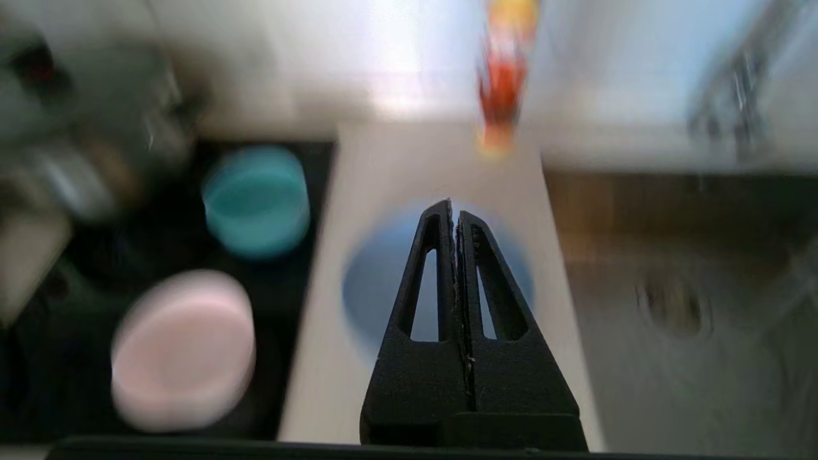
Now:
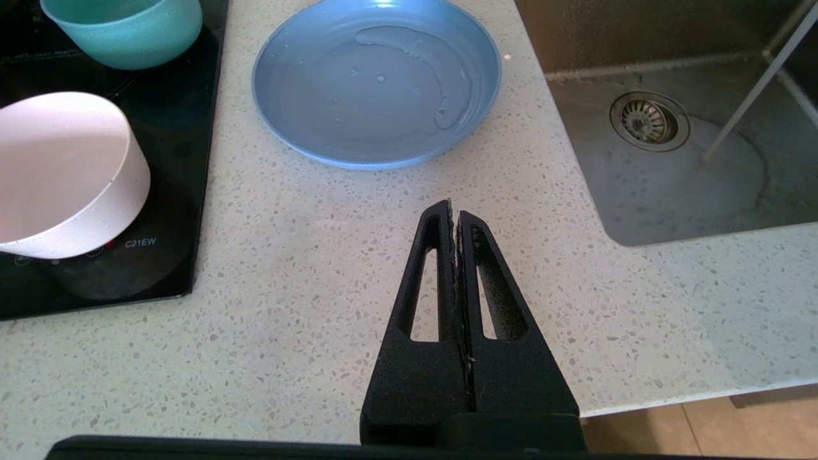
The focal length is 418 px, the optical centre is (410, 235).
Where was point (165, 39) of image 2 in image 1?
[282, 243]
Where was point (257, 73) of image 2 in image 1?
[346, 283]
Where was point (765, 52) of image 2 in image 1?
[790, 260]
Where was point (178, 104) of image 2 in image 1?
[281, 289]
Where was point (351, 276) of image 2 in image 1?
out of view
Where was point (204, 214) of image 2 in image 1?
[289, 395]
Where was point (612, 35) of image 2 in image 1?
[643, 234]
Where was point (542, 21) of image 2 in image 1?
[580, 219]
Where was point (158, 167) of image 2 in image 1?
[259, 345]
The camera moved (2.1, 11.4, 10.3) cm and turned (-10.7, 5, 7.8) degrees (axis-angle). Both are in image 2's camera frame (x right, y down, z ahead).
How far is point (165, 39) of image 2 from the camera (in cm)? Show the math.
Same point in image 1: (282, 243)
Lens distortion: small
Corrected for the turn = (282, 243) rotated by (10.7, -5, -7.8) degrees = (236, 184)
Parallax in y = 184 - 39 = 145 px
Pixels from centre = 184 - 235 = -51 px
Depth = (focal length * move down - pixels from centre * move ahead) / parallax = (418 * 11.4 - (-51) * 10.3) / 145 = (4765.2 - (-525.3)) / 145 = 5290.5 / 145 = 36.5 cm
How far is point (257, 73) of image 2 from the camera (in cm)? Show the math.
Same point in image 1: (346, 283)
Lens distortion: small
Corrected for the turn = (346, 283) rotated by (10.7, -5, -7.8) degrees = (310, 216)
Parallax in y = 216 - 73 = 143 px
Pixels from centre = 216 - 235 = -19 px
Depth = (focal length * move down - pixels from centre * move ahead) / parallax = (418 * 11.4 - (-19) * 10.3) / 143 = (4765.2 - (-195.7)) / 143 = 4960.9 / 143 = 34.7 cm
